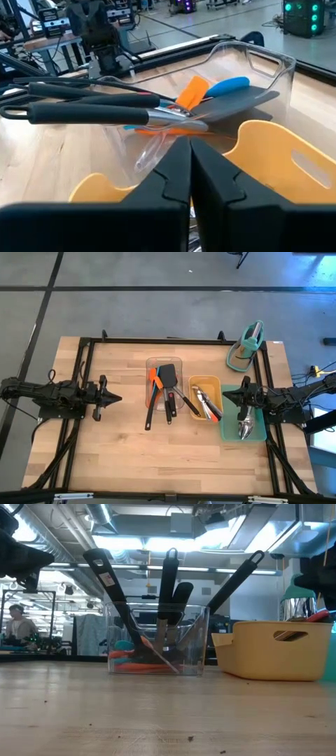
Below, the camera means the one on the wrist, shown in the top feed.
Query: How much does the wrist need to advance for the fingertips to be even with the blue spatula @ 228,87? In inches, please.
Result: 11.8 inches along the approach axis.
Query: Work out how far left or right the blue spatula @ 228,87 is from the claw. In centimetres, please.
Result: Probably 8.5 centimetres right.
